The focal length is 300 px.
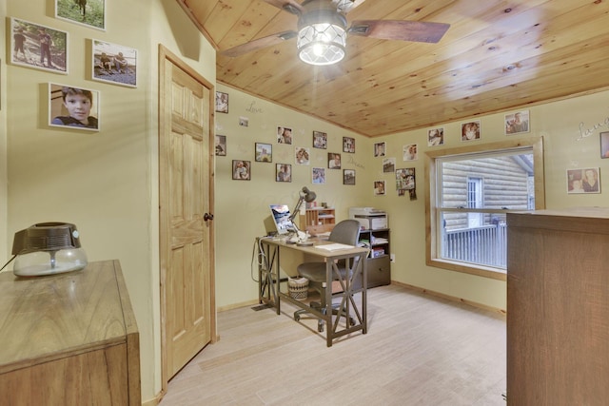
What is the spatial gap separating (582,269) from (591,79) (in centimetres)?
268

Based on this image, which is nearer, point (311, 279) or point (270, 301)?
point (311, 279)

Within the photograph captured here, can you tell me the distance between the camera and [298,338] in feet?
8.55

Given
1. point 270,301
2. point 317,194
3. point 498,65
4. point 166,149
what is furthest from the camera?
point 317,194

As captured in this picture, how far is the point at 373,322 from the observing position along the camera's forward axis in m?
2.89

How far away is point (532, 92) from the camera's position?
2.66 m

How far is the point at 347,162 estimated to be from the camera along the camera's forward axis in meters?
4.30

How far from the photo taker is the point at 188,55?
216cm

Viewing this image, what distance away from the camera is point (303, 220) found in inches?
146

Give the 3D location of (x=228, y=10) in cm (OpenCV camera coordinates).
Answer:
(-51, -130, 201)

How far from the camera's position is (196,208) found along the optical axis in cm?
231

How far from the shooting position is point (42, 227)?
115cm

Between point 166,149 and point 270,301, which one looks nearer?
point 166,149

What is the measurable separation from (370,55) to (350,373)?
238 cm

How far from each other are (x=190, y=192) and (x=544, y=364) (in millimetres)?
2146

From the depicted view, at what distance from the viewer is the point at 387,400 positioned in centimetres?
180

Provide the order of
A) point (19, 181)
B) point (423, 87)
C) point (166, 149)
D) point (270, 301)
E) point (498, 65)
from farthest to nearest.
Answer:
point (270, 301)
point (423, 87)
point (498, 65)
point (166, 149)
point (19, 181)

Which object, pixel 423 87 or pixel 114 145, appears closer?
pixel 114 145

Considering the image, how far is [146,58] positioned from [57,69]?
433 millimetres

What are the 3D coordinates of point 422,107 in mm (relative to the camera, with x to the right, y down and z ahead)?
(1279, -1036, 3223)

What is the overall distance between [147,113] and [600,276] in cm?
203

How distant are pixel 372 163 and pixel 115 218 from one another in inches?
141

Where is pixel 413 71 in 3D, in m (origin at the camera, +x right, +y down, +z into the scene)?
(0.92, -1.11, 2.50)
